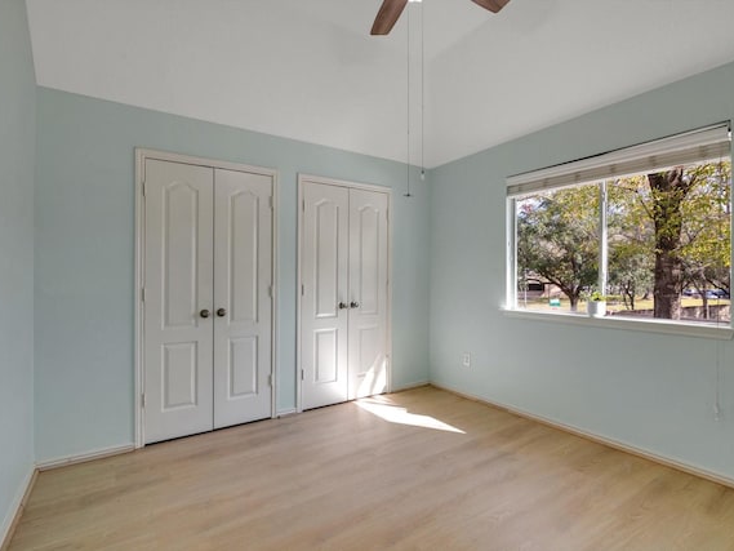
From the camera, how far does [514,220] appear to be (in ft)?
12.0

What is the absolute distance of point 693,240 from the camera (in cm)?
252

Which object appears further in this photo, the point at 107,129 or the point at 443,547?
the point at 107,129

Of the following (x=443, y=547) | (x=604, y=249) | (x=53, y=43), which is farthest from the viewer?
(x=604, y=249)

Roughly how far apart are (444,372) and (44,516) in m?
3.46

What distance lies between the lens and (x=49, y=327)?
2539 mm

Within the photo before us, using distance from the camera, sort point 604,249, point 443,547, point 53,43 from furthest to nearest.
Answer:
point 604,249, point 53,43, point 443,547

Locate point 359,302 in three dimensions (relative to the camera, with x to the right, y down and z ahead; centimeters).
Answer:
(-8, 29, 396)

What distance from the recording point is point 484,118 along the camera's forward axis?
3472 mm

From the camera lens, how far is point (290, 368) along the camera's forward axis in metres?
3.52

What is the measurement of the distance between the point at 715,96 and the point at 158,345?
4188mm

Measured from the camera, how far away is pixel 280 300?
11.3 feet

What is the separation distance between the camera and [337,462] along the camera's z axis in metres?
2.62

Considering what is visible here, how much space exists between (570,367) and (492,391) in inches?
34.8

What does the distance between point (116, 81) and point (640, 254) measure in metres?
4.02

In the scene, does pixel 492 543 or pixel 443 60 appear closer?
pixel 492 543

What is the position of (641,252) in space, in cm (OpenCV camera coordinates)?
(207, -18, 278)

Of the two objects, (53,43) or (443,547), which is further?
(53,43)

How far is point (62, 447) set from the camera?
8.50 ft

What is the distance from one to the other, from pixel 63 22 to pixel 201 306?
2.03 metres

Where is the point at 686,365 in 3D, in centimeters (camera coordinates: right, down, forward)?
(211, 60, 243)

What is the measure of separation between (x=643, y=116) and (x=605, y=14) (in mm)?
754

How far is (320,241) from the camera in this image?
3686 mm
